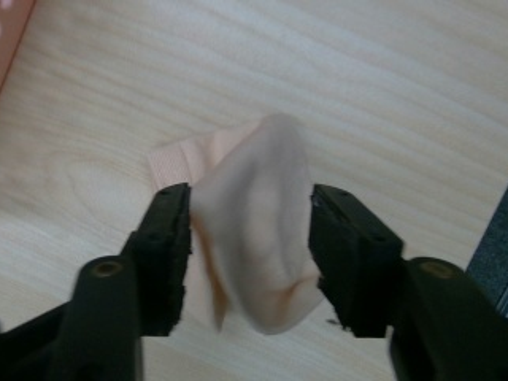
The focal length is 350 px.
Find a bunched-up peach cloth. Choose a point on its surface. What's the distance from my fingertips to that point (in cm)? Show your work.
Where the fingertips would meet: pixel (247, 210), depth ≈ 11.2 cm
Bunched-up peach cloth: pixel (257, 238), depth ≈ 16.8 cm
Ahead = object depth - fingertip depth = 16.8 - 11.2 = 5.6 cm
Right of the fingertips ≈ 1.0 cm
Down from the fingertips ≈ 1.7 cm
Straight-line distance = √(ahead² + right² + down²) = √(5.6² + 1.0² + 1.7²) = 5.9 cm
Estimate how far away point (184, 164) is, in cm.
17.9
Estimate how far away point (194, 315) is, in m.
0.18
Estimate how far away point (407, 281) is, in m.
0.07
